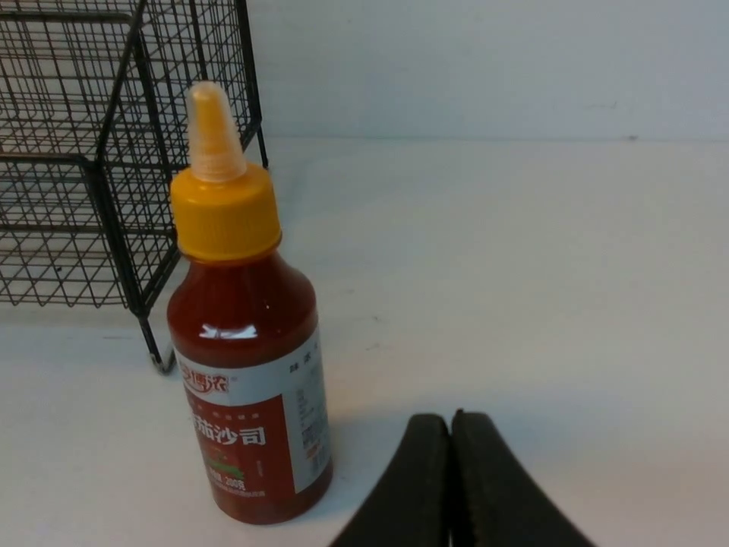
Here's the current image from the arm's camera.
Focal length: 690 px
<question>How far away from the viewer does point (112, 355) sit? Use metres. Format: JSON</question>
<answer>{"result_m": 0.390}</answer>
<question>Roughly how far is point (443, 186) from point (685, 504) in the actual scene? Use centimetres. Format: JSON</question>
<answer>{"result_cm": 29.7}</answer>
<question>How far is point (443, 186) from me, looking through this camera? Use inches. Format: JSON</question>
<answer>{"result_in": 20.7}</answer>
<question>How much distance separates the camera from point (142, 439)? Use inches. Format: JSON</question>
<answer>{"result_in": 13.5}</answer>
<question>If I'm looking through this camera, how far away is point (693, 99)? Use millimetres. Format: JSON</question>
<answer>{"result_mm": 547}</answer>
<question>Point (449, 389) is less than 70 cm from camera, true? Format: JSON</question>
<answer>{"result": true}</answer>
